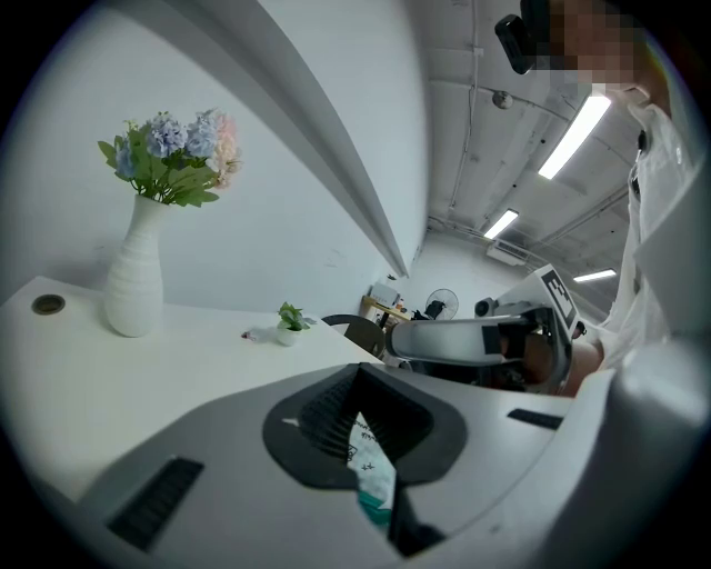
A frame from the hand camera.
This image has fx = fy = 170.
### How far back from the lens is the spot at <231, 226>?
Its depth is about 0.47 metres.

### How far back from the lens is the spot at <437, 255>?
Its depth is about 4.71 metres.

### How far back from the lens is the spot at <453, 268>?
Its depth is about 4.49 metres.

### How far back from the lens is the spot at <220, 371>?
Its depth is about 0.19 metres.

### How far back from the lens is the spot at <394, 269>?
Its depth is about 3.22 metres.

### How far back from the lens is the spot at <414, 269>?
Its depth is about 4.87 metres.

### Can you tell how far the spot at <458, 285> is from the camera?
It's about 4.39 metres away.

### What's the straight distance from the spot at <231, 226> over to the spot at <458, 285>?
That's roughly 5.15 metres.

